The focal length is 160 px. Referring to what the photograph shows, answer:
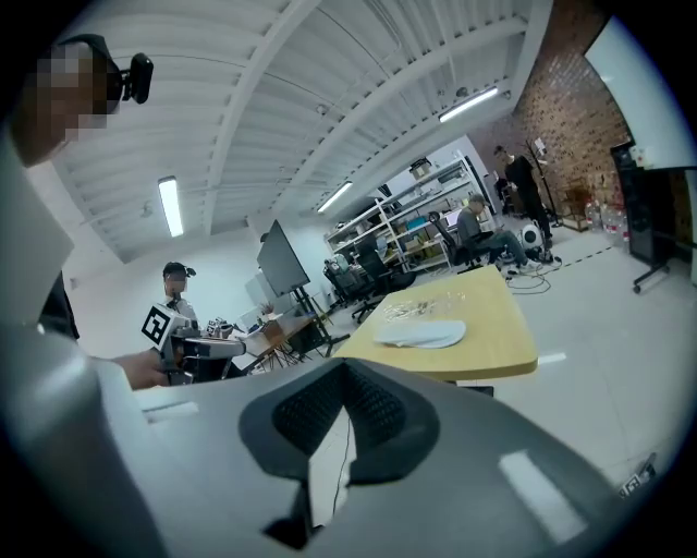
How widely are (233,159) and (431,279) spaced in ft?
12.279

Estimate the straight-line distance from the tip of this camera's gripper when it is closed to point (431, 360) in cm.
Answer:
36.4

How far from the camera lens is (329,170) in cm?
313.9

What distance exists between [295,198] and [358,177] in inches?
63.37

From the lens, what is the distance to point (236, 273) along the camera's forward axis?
9.214ft

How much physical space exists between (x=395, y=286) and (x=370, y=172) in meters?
2.972

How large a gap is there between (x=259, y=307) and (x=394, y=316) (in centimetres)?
202.4

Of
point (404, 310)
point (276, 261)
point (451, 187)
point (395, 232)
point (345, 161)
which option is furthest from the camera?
point (395, 232)

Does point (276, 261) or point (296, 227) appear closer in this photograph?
point (276, 261)

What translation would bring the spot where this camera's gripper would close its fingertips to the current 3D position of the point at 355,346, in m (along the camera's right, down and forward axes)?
(0.038, 0.215, 0.508)

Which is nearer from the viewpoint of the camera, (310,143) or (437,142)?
(310,143)

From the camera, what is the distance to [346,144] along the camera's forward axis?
252.7cm

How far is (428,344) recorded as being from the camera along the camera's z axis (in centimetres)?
40.4

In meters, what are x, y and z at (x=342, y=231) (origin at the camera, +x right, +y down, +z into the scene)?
(-0.139, -1.256, 4.412)

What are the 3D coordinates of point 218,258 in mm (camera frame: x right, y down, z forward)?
(-2436, -350, 2630)

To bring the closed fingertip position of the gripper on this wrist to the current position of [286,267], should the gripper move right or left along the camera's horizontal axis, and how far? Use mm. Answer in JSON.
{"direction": "left", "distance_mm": 654}

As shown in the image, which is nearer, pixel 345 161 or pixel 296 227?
pixel 345 161

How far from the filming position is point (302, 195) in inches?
142.20

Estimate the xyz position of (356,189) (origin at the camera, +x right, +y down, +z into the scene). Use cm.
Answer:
(24.1, -233.3, 403.6)

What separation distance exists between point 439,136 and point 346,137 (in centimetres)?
201.8

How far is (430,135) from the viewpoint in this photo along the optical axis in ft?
8.614

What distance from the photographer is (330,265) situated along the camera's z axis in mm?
2775

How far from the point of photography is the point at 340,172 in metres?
3.409

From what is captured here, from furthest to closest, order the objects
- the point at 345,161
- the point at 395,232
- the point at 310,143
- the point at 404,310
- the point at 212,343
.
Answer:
the point at 395,232, the point at 345,161, the point at 310,143, the point at 404,310, the point at 212,343

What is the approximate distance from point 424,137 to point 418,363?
422.0 cm

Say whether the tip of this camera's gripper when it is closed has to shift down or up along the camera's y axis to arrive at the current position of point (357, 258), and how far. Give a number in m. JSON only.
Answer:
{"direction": "up", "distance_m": 0.324}

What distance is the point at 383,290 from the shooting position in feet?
7.384
